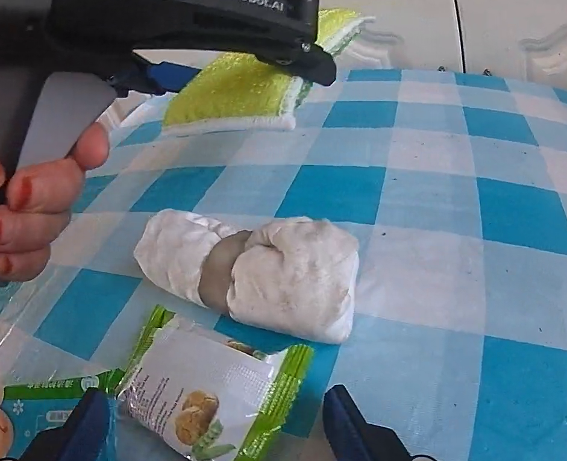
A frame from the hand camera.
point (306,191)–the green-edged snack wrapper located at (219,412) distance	14.5 centimetres
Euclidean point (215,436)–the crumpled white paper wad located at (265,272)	6.1 centimetres
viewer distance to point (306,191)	22.3 centimetres
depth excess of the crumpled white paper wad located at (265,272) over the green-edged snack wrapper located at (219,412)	2.9 centimetres
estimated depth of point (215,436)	10.3 centimetres
